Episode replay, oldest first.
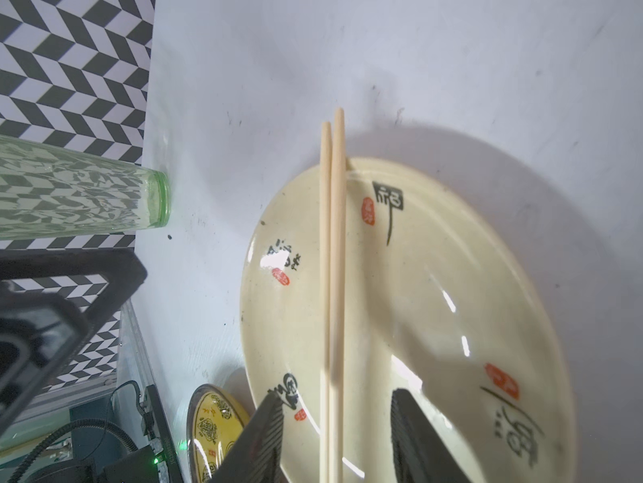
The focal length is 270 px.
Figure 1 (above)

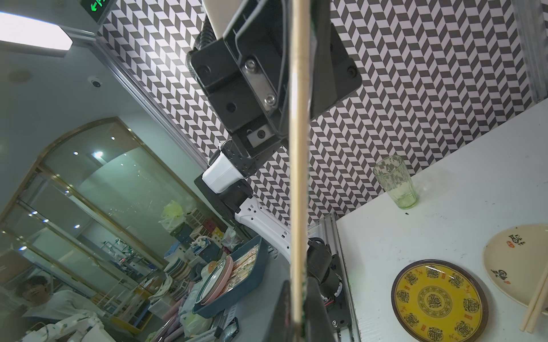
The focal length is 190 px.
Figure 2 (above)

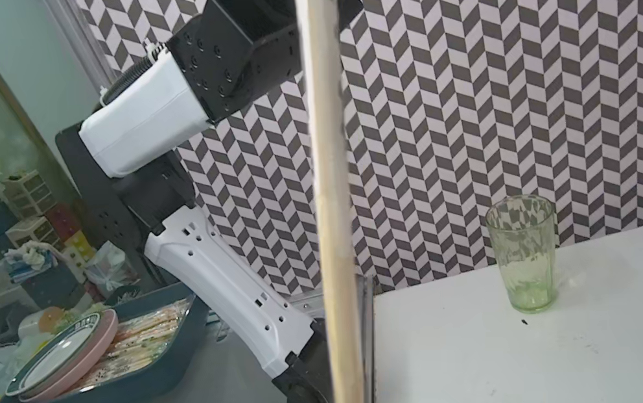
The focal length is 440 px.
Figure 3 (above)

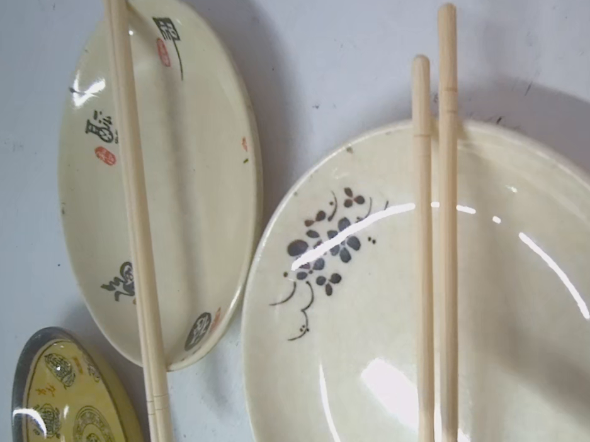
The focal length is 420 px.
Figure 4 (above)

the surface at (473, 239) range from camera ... 5 inches
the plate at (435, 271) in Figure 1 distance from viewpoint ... 4 inches
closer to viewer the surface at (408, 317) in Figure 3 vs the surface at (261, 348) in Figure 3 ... the surface at (261, 348) in Figure 3
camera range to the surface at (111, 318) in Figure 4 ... 9 inches
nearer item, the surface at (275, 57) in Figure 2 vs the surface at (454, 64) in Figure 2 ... the surface at (275, 57) in Figure 2
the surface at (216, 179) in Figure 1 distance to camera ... 9 inches
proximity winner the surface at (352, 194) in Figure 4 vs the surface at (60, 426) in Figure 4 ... the surface at (352, 194) in Figure 4
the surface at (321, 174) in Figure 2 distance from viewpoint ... 28 inches
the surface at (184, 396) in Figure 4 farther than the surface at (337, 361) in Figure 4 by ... 3 inches
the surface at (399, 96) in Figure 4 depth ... 6 inches
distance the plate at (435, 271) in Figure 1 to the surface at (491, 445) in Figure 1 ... 2 inches
